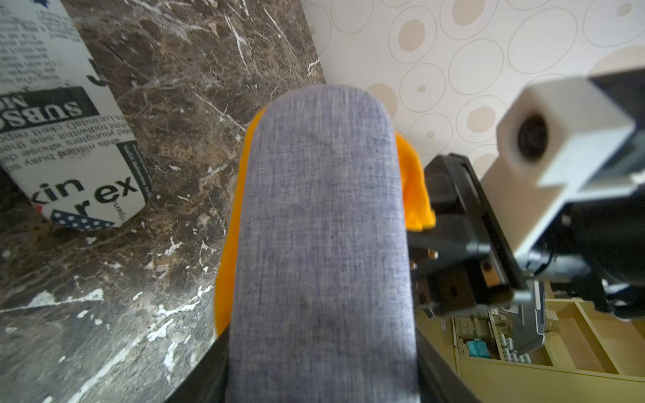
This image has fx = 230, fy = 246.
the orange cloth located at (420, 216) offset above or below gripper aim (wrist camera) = 0.02 metres up.
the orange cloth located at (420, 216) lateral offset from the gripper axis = 0.06 metres to the right.
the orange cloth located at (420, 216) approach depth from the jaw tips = 0.05 metres.
